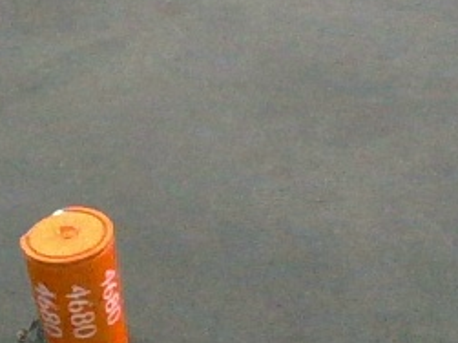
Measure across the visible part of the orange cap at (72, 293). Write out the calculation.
True span ≈ 4.4 cm
Endpoints: (34, 303), (121, 282)
Span in the image = √((121 - 34)² + (303 - 282)²) = 89 px
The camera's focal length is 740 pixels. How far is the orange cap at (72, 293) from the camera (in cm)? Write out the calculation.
Distance from the camera = focal length × true span / span in the image = 740 × 4.4 / 89 = 36.6 cm
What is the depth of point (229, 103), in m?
0.70
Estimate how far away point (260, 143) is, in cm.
63.1
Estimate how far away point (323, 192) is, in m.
0.56
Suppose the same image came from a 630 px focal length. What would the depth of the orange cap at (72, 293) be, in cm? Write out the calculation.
Distance from the camera = focal length × true span / span in the image = 630 × 4.4 / 89 = 31.1 cm
